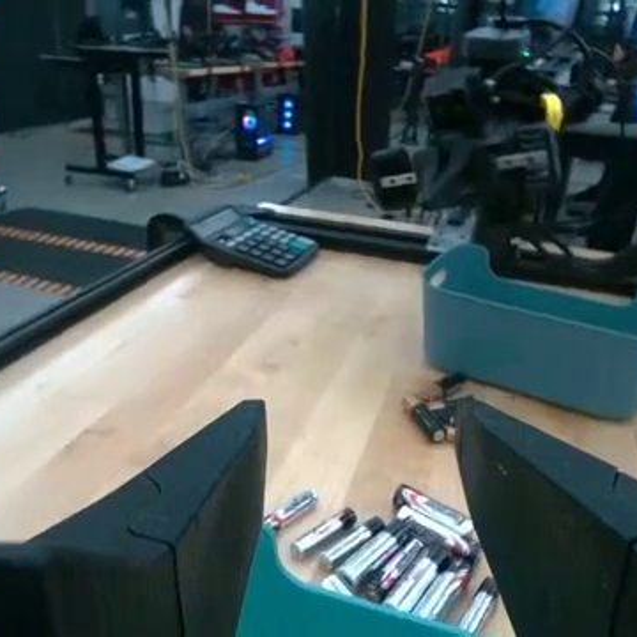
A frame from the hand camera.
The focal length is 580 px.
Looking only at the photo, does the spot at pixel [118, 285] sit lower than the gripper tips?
No.
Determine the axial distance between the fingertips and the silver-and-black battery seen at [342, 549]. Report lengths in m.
Approximately 0.152 m.
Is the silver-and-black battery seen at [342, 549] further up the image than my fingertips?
No.
